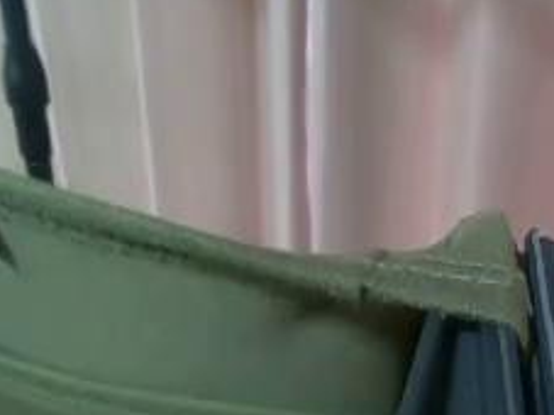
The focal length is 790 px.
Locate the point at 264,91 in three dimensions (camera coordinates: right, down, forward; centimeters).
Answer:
(-0.8, -11.4, 82.5)

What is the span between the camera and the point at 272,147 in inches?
33.45

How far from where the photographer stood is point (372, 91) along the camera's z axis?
726 mm

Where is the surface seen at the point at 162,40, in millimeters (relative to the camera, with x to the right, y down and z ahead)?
(-104, -157, 818)

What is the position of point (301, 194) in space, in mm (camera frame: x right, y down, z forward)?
(28, -13, 850)

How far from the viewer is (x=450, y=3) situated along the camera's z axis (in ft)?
2.218

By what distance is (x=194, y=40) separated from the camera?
796 mm

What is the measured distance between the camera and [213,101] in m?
0.821

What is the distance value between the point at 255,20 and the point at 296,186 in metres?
0.171

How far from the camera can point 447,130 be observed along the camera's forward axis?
28.74 inches

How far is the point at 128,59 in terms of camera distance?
938 mm

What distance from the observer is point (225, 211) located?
886mm

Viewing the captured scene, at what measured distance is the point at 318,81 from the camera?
0.747 metres

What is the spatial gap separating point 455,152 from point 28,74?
369mm
